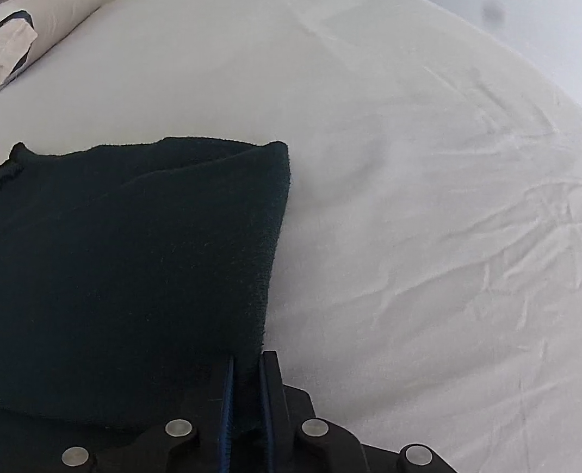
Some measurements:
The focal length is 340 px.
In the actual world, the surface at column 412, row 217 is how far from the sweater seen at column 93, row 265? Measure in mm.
162
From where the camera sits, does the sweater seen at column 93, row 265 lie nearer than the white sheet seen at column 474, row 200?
Yep.
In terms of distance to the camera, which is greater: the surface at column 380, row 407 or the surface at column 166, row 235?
surface at column 166, row 235
